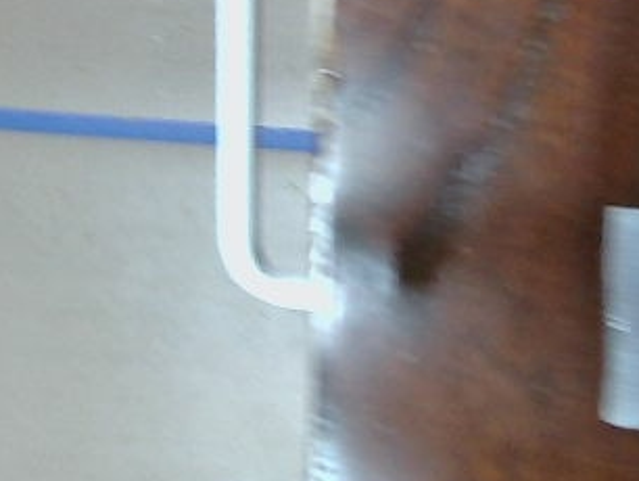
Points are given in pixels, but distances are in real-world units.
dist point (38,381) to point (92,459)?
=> My estimate is 4.6 centimeters.
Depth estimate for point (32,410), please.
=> I'd say 49.9 centimeters.
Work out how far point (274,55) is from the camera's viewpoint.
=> Around 43.8 centimeters.
